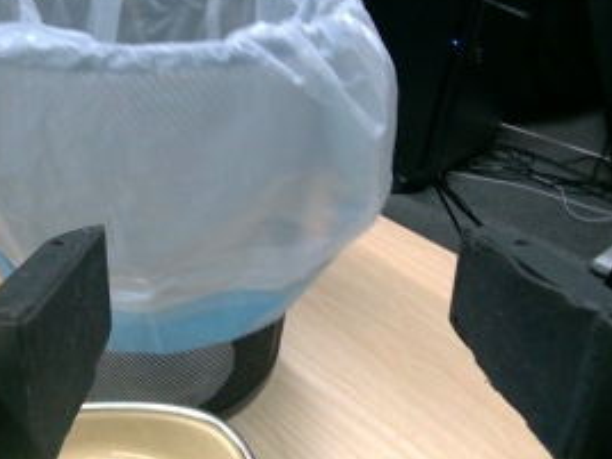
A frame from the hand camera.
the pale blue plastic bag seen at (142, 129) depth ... 17.8 centimetres
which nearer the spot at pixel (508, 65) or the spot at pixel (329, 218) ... the spot at pixel (329, 218)
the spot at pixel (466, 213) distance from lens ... 188.6 centimetres
